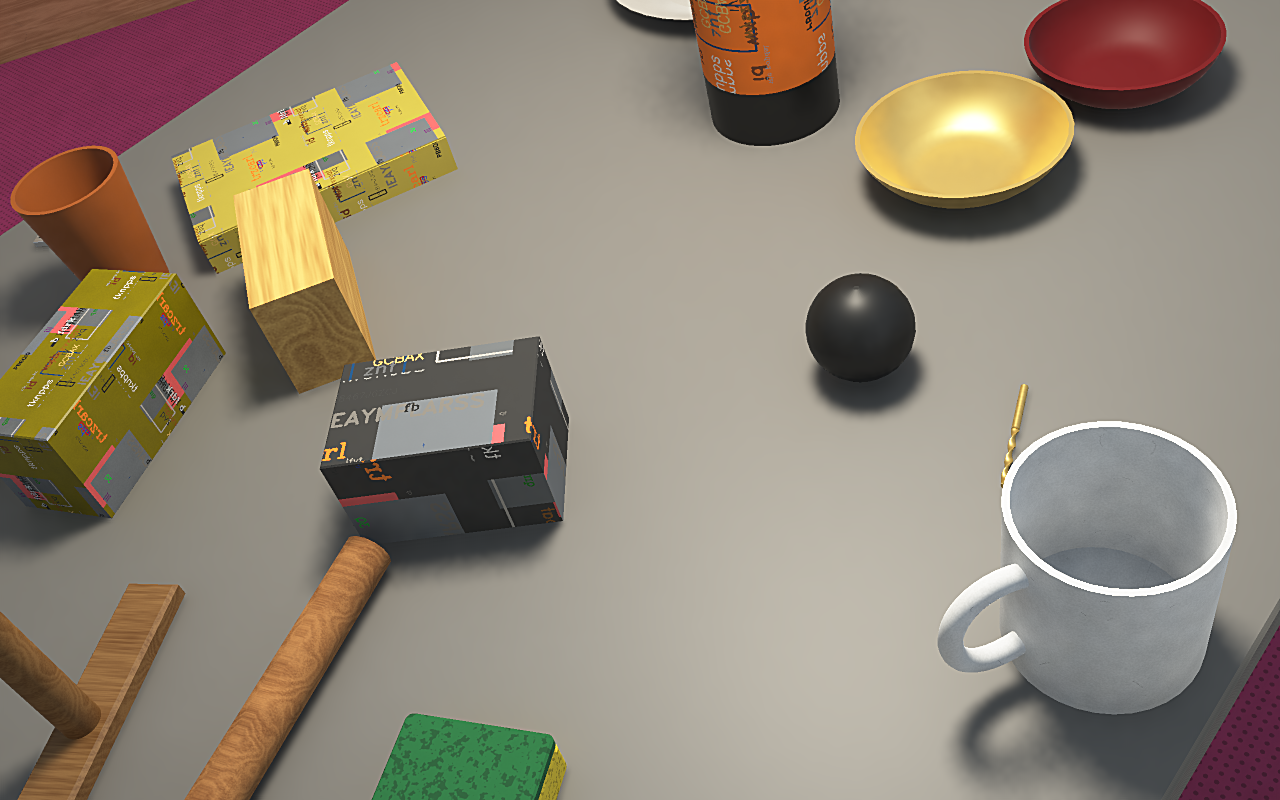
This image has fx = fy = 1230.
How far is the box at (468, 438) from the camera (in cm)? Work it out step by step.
Actual size ~ 13.0 cm
Edges: (322, 457), (568, 426)
Size in pixels = sqrt((568 - 322)**2 + (457 - 426)**2) = 248 px
Depth = focal length * actual size / size in pixels = 1230 * 13.0 / 248 = 64.5 cm
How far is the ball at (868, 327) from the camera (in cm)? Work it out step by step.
Actual size ~ 5.5 cm
Edges: (806, 327), (915, 327)
Size in pixels = 915 - 806 = 109 px
Depth = focal length * actual size / size in pixels = 1230 * 5.5 / 109 = 62.1 cm
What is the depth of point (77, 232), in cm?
77.6
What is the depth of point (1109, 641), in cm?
46.4
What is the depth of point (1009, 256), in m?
0.696
